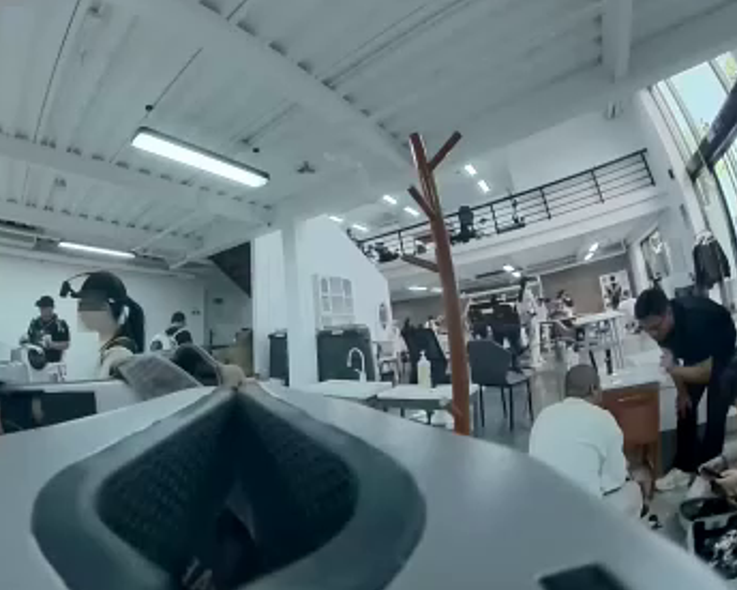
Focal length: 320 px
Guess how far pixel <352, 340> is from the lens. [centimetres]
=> 351.9cm.
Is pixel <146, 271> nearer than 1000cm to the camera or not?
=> Yes.
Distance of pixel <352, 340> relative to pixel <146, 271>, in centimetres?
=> 330.8cm.
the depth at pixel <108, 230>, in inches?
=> 133.8in.
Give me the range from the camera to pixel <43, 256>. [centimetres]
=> 312.3cm.
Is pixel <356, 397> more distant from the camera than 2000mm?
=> Yes.
